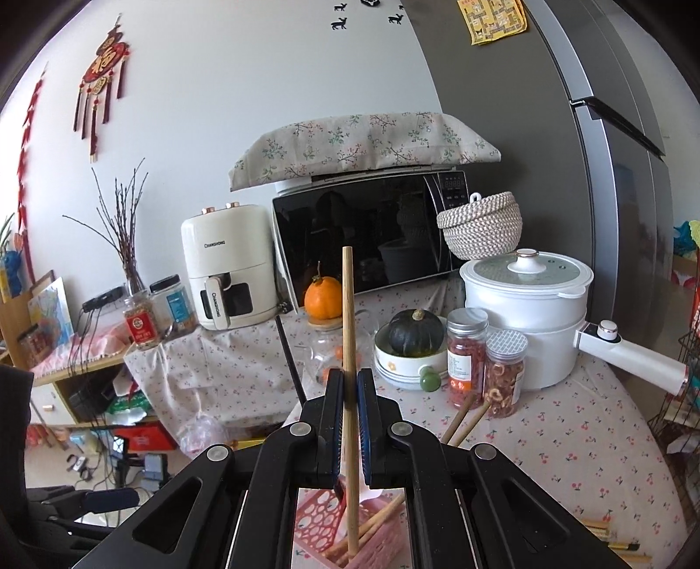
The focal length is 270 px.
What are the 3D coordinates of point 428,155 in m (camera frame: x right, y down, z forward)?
(0.164, -0.329, 0.495)

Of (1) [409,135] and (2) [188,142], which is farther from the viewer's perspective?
(2) [188,142]

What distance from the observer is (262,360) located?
626 mm

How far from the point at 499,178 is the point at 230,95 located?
913 millimetres

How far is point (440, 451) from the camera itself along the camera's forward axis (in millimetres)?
64

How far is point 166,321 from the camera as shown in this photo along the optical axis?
592 mm

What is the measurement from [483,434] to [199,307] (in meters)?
0.66

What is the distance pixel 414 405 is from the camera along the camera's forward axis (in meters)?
0.40

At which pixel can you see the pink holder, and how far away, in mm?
(322, 532), 194 mm

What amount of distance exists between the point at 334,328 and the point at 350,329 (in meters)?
0.33

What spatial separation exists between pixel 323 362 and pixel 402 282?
26.3cm

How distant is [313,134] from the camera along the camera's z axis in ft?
1.49

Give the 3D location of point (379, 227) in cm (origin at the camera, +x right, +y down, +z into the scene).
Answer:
(5.8, -17.4, 56.1)

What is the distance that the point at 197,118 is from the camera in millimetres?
637

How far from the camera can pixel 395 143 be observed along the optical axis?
0.49m

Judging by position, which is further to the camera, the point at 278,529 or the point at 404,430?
the point at 404,430

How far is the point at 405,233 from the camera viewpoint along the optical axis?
577mm

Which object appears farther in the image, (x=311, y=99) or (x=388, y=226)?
(x=311, y=99)
